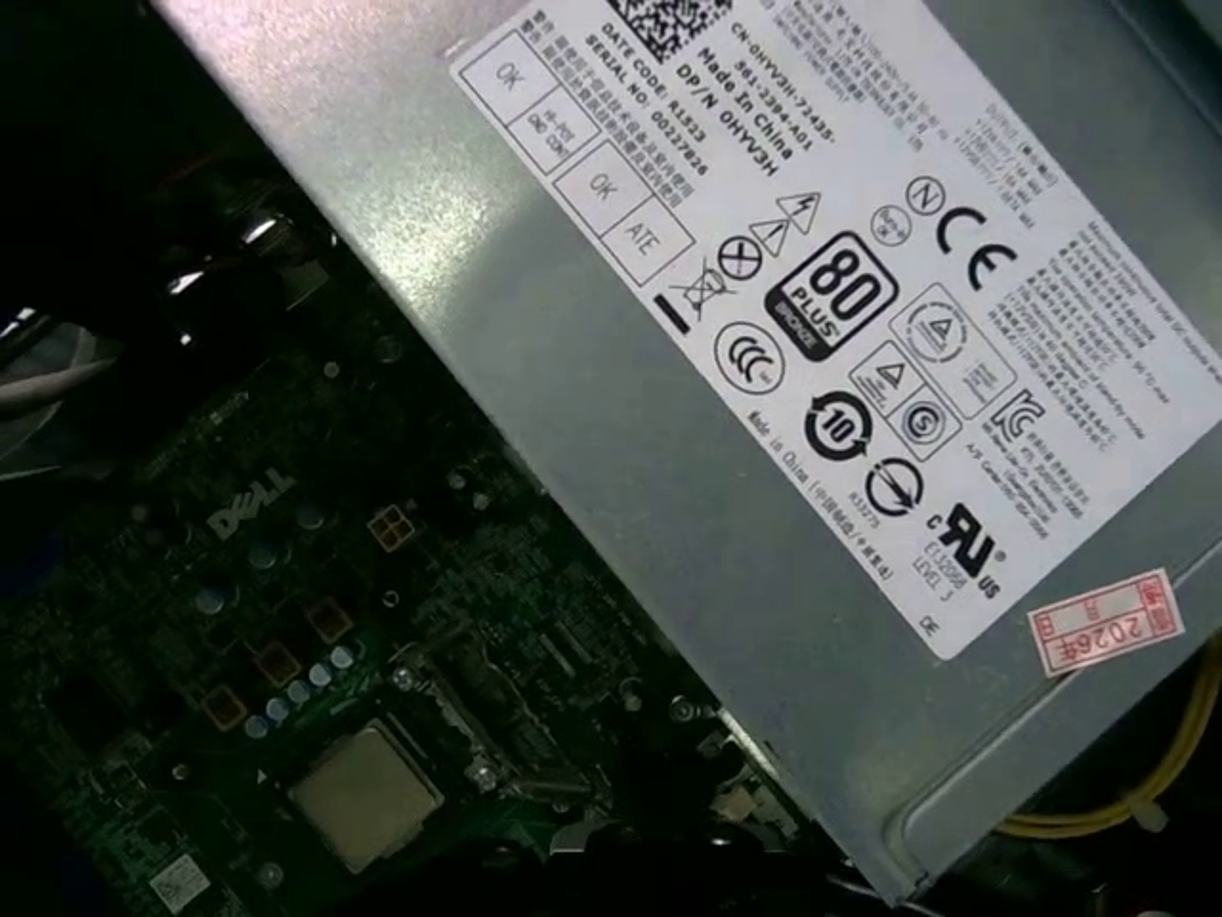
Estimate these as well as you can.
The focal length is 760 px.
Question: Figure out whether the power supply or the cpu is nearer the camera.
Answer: power supply

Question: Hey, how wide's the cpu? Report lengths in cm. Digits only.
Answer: 3.3

